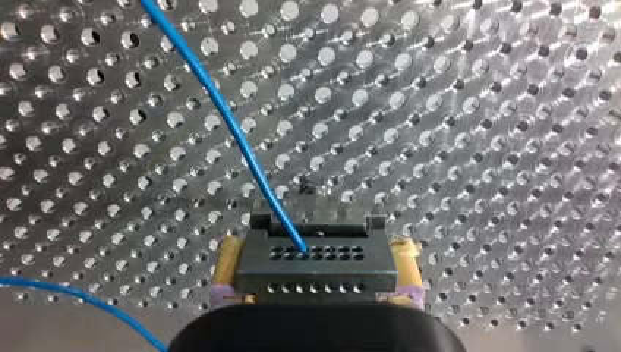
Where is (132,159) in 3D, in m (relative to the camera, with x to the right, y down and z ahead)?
(-0.102, -0.017, 0.251)

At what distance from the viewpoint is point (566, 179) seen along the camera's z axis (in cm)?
25.8

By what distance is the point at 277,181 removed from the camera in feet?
0.845

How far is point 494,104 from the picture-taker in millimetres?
237

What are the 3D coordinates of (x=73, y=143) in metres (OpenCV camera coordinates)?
(-0.134, -0.025, 0.249)

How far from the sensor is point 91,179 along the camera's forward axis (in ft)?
0.843

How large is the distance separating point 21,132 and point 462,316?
0.294 metres

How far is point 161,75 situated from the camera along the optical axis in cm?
23.0

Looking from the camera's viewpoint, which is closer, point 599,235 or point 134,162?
point 134,162

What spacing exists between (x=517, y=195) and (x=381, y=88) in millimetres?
106

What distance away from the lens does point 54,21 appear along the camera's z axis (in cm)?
21.9

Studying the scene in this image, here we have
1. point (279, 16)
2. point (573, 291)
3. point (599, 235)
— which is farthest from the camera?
point (573, 291)

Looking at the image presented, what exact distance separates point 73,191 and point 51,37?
0.284ft

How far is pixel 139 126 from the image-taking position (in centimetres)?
24.2

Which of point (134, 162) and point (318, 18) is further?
point (134, 162)

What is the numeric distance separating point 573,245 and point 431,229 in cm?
9.1

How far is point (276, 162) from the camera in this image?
0.827 feet

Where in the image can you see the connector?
(315, 261)
